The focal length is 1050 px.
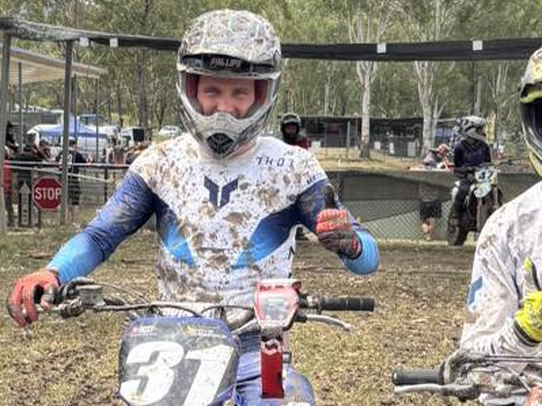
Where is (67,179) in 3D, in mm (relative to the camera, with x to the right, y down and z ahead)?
(-3562, -402, 18240)

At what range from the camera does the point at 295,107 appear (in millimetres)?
76196

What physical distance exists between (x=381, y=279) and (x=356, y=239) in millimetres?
10117

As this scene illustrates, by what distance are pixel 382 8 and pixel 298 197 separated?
46.3 meters

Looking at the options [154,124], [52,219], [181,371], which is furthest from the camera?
[154,124]

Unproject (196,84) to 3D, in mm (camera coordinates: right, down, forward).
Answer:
(-255, -398, 3580)

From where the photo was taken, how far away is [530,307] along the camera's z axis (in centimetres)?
248

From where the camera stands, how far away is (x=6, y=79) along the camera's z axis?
17.3m

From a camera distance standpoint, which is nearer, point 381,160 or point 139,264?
point 139,264

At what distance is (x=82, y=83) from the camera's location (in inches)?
2160

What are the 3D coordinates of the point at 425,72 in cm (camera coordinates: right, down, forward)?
(801, -675, 5580)

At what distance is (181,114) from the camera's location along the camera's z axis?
11.7ft

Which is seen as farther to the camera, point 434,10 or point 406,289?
point 434,10

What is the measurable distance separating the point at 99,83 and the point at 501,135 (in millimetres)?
31950

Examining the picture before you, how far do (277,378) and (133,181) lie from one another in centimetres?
116

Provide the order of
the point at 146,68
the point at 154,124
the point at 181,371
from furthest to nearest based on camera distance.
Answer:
the point at 154,124 → the point at 146,68 → the point at 181,371

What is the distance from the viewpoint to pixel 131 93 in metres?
56.0

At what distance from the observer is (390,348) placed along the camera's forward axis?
895 centimetres

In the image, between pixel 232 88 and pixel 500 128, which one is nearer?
pixel 232 88

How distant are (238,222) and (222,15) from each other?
0.71 meters

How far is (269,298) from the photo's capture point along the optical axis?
277 cm

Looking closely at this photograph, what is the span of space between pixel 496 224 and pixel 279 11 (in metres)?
62.4

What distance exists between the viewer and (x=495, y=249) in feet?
10.2
